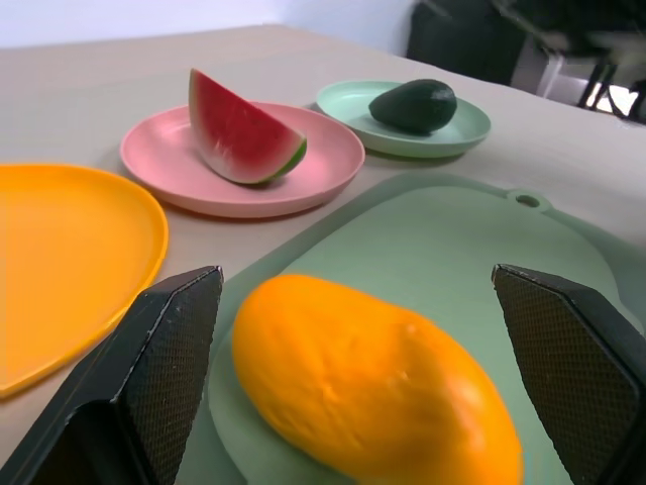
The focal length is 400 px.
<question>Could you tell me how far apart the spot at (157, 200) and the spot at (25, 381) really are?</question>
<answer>The spot at (157, 200) and the spot at (25, 381) sit about 14.5cm from each other.</answer>
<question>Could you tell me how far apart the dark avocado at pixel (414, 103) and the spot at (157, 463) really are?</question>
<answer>The dark avocado at pixel (414, 103) and the spot at (157, 463) sit about 38.3cm from each other.</answer>
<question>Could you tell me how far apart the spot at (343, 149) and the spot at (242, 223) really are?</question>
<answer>The spot at (343, 149) and the spot at (242, 223) sit about 12.6cm from each other.</answer>
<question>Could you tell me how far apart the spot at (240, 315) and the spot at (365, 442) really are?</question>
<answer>The spot at (240, 315) and the spot at (365, 442) sit about 6.2cm from each other.</answer>
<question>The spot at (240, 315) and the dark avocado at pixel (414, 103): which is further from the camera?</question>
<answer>Of the two, the spot at (240, 315) and the dark avocado at pixel (414, 103), the farther is the dark avocado at pixel (414, 103).</answer>
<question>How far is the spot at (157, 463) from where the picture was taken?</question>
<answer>The range from the camera to the spot at (157, 463) is 6.4cm.</answer>
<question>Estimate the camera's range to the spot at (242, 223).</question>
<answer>The spot at (242, 223) appears at a camera distance of 26.9cm.</answer>
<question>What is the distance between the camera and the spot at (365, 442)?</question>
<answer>The spot at (365, 442) is at a depth of 10.5cm.</answer>
